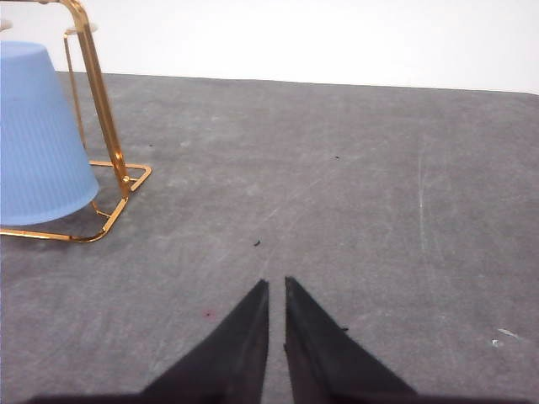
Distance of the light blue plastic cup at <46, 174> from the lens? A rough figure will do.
26 centimetres
